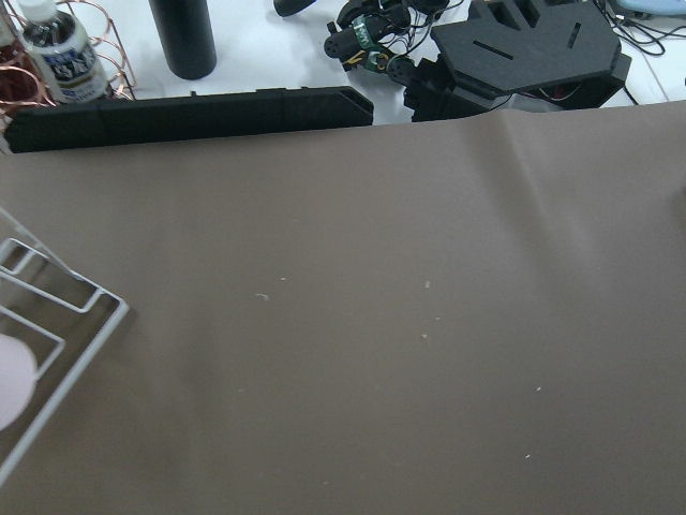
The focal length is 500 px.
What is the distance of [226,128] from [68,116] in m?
0.15

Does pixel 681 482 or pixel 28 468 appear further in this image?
pixel 681 482

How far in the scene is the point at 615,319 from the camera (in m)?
0.51

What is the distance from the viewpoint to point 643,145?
609 millimetres

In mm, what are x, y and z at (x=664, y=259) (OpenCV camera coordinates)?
(353, -1, 547)

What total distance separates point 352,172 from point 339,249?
9.6 centimetres

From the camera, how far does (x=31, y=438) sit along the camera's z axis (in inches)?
16.33

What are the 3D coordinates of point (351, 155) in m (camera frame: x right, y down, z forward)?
(0.008, -0.118, 0.561)

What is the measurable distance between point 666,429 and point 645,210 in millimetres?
243

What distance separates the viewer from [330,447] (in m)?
0.44

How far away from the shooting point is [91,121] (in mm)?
507

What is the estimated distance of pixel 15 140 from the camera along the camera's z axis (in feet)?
1.67

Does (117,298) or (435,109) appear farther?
(435,109)

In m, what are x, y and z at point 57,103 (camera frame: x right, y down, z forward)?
(-0.316, -0.173, 0.549)

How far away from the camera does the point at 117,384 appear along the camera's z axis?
439 millimetres

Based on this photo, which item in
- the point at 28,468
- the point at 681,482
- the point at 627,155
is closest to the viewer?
the point at 28,468

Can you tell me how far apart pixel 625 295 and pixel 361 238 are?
284 mm

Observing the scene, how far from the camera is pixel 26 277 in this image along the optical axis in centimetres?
46.9

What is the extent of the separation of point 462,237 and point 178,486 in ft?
1.18

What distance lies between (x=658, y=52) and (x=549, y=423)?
0.71 meters

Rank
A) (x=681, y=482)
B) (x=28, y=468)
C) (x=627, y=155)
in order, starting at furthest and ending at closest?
(x=627, y=155) → (x=681, y=482) → (x=28, y=468)

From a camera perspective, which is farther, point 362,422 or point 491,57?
point 491,57

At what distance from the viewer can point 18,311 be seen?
456 mm
